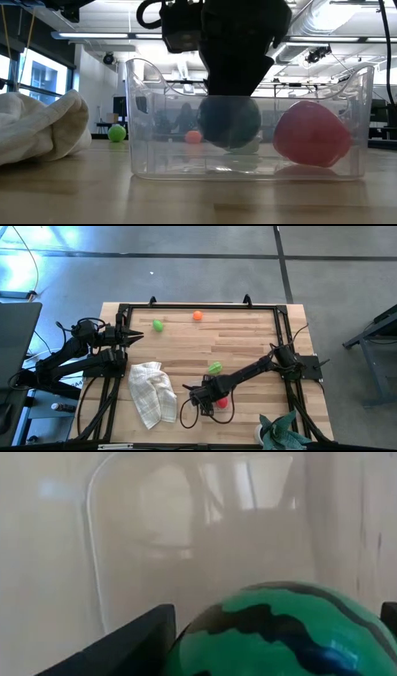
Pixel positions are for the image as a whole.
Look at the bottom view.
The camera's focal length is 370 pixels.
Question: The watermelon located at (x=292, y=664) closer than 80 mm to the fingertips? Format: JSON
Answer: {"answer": true}

